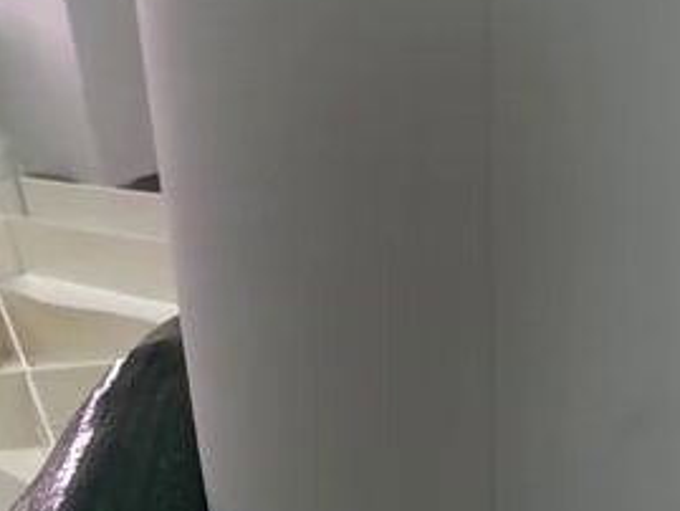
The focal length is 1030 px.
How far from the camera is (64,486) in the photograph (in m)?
0.063

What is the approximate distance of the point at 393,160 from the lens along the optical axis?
0.054 m

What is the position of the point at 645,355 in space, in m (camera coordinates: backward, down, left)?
(-0.055, 0.005, -0.017)

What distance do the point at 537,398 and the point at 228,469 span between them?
0.019 meters

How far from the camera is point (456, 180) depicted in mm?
53

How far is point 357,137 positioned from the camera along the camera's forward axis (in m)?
0.054

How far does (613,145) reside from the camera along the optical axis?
54 millimetres

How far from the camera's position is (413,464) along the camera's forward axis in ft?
0.183

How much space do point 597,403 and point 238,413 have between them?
20 millimetres

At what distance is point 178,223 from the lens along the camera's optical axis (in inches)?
2.38

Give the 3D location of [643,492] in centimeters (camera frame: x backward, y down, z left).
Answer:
(-5.7, 1.3, -1.7)

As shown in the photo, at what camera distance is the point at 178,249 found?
0.061 metres

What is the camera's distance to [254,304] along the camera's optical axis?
0.058 meters

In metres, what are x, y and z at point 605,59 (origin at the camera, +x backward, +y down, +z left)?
(-0.053, -0.010, -0.014)

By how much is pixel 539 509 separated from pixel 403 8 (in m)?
0.028
